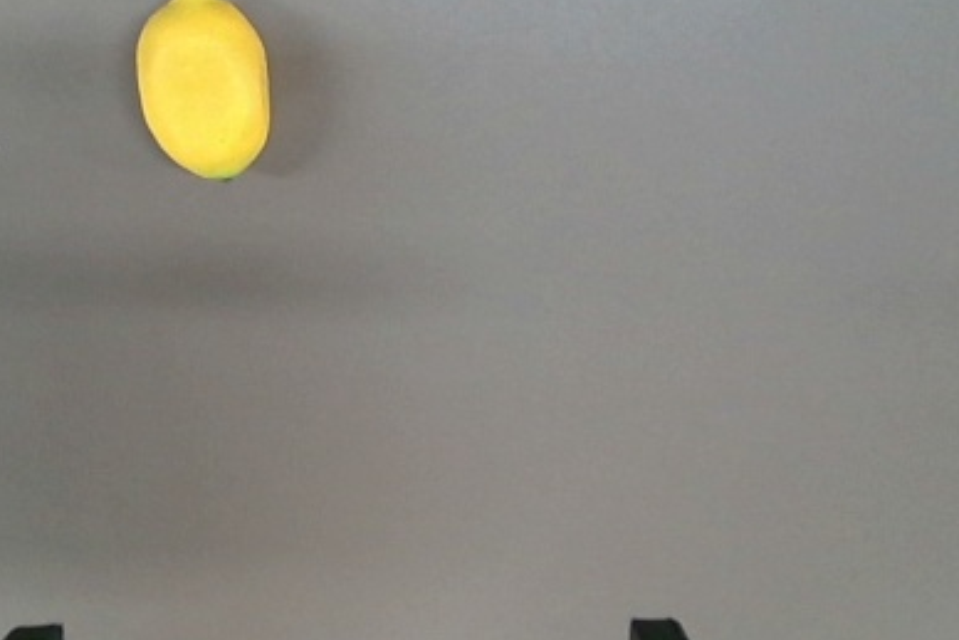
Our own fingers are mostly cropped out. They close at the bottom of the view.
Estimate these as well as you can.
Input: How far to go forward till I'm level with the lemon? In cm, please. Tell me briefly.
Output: The lemon: 28.3 cm.
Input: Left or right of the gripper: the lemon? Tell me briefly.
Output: The lemon? left.
